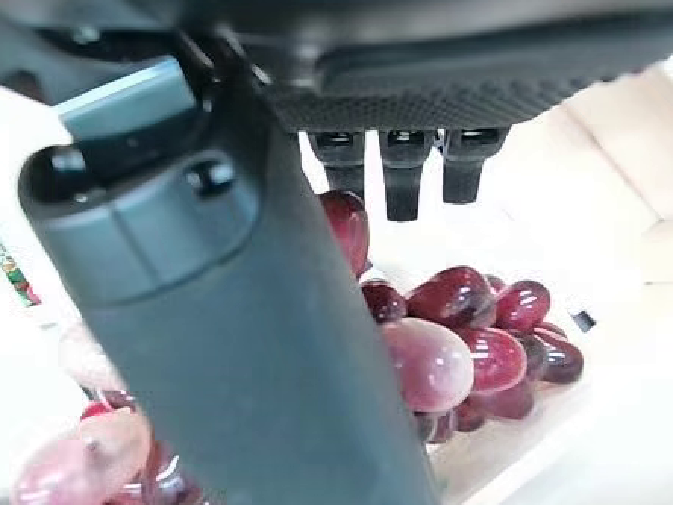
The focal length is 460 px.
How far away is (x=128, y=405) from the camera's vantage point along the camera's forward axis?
0.132m

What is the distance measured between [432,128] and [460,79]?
0.027m

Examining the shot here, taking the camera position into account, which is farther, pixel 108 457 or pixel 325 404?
pixel 108 457

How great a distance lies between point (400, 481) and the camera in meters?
0.077

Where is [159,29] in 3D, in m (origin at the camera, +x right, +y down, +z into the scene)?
(-0.019, -0.024, 0.051)

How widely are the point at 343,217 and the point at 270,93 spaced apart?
52mm

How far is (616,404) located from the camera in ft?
0.556

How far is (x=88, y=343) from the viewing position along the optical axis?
0.122 m

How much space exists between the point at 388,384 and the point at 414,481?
20 mm

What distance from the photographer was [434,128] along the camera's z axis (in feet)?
0.287

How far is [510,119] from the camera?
80 millimetres

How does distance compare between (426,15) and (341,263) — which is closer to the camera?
(426,15)

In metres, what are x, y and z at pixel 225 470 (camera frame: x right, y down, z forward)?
(-0.016, 0.032, 0.067)

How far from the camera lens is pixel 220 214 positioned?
5.3cm

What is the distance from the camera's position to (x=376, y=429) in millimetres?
72

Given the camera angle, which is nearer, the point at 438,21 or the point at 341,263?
the point at 438,21

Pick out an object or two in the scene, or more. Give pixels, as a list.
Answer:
- red grapes (470, 338)
